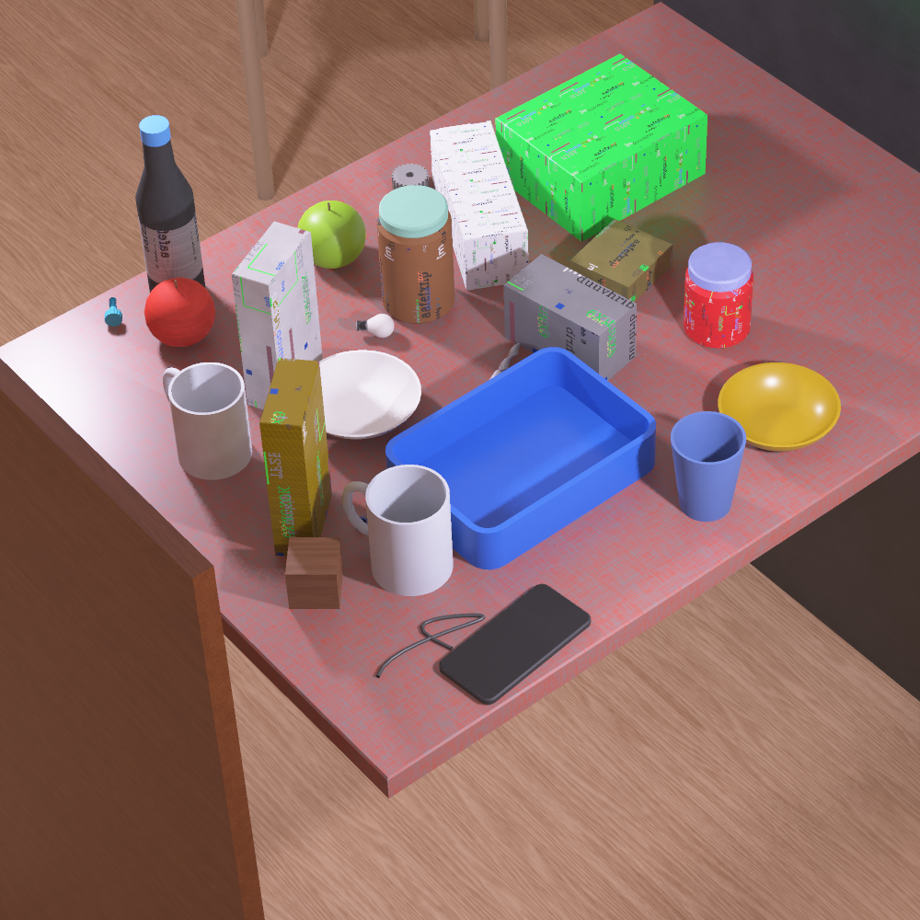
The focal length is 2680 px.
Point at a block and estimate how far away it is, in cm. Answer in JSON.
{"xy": [314, 572], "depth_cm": 252.9}
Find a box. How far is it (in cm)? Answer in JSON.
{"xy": [479, 204], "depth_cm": 286.4}
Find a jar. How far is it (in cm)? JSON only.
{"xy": [718, 295], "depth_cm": 274.3}
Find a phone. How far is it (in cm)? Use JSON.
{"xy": [514, 644], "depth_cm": 251.1}
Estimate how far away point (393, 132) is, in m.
4.399
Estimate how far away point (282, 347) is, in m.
2.697
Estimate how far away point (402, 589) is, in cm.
256.3
